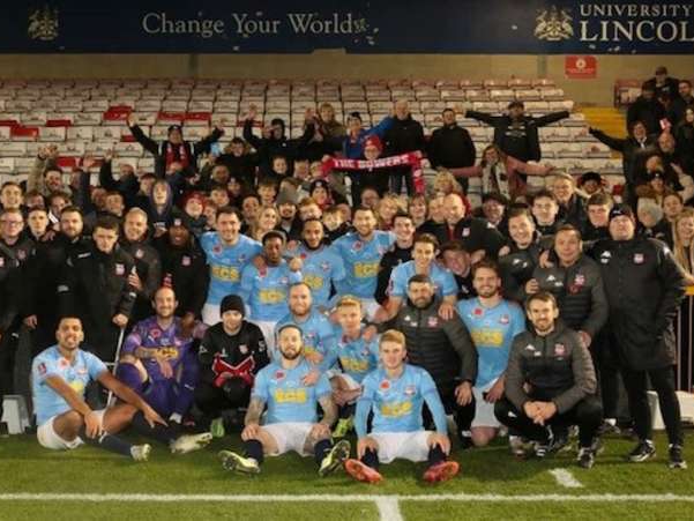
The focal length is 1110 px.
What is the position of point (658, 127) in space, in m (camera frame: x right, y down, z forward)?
(4.37, -1.86, 15.73)

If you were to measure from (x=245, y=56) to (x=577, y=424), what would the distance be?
777 inches

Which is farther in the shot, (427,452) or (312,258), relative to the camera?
(312,258)

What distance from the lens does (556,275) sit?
27.5 ft

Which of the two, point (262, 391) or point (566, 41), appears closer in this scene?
point (262, 391)

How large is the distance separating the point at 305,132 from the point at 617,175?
21.7 feet

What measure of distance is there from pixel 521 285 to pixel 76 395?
350 centimetres

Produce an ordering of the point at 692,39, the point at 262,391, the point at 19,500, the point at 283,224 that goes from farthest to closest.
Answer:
the point at 692,39 > the point at 283,224 > the point at 262,391 > the point at 19,500

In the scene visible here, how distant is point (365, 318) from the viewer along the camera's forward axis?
9.31 m

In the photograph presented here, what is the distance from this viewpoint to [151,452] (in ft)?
26.8

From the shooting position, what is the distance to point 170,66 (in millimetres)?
26352

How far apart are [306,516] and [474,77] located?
20.6m

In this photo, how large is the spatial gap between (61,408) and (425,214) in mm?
3758

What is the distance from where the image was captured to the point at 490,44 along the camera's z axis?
2599 centimetres

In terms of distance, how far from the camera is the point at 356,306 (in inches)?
332

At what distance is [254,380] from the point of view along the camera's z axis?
27.5 ft

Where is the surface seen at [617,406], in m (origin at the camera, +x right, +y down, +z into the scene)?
(2.14, 1.15, 8.86)

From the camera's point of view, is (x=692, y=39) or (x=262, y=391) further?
(x=692, y=39)

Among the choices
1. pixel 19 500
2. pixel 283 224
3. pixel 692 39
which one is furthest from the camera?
pixel 692 39

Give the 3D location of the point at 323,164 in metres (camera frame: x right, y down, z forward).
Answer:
(-0.27, -1.13, 13.15)

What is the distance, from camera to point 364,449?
7468mm

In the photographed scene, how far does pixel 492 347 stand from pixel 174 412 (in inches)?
104

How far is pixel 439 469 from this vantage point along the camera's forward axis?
725 cm
